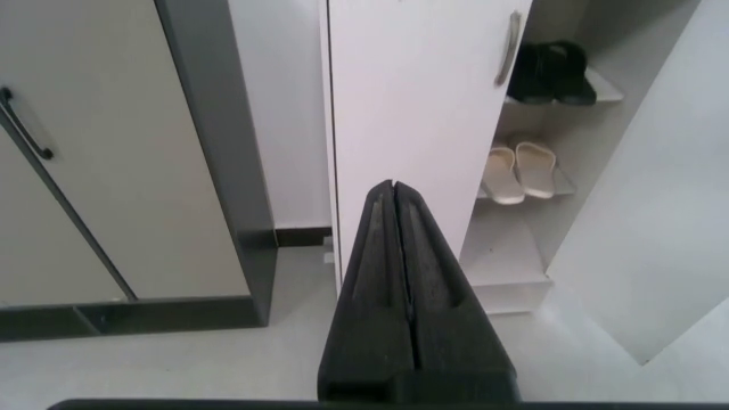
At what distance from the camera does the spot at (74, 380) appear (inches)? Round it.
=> Around 34 inches.
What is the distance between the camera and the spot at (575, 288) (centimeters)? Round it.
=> 82 centimeters or so.
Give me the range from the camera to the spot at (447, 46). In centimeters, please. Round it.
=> 48 centimeters or so.
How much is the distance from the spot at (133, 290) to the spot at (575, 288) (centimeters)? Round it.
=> Roughly 96 centimeters.
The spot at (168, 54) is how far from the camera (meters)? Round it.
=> I'd estimate 0.46 meters.
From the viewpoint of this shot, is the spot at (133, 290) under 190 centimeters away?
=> yes
